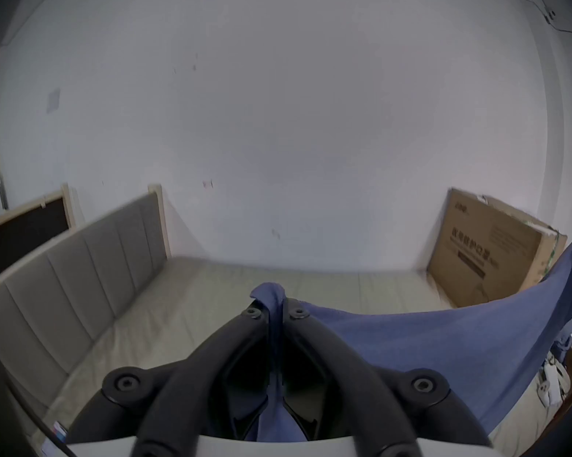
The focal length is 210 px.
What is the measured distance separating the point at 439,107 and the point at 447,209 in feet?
1.781

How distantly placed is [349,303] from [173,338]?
2.240ft

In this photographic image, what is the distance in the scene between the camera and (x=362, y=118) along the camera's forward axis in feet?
2.535

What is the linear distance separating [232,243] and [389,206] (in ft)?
2.626

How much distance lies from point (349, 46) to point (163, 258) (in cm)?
135.2

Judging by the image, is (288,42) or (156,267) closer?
(288,42)

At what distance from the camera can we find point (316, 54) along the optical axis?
660 millimetres

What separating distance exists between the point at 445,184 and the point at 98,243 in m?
1.540

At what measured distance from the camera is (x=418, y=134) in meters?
0.781

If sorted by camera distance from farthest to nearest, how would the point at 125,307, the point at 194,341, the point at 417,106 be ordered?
the point at 417,106
the point at 125,307
the point at 194,341

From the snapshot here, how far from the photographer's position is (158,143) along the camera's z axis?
0.824 meters

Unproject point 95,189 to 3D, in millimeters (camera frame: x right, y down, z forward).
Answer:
(-1197, -214, 919)

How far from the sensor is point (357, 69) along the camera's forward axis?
680mm

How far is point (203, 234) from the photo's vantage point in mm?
1009

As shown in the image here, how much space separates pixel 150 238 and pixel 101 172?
0.599m

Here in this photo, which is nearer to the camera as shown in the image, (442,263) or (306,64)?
(306,64)

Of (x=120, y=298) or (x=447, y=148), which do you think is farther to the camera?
(x=447, y=148)

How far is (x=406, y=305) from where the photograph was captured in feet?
2.611

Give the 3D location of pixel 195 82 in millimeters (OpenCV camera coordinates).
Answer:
(-402, -650, 712)

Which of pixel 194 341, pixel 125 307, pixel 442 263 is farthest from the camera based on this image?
pixel 442 263

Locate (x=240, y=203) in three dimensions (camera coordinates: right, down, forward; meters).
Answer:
(-0.213, -0.116, 0.939)

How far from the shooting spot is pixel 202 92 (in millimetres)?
733

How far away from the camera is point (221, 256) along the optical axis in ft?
3.464
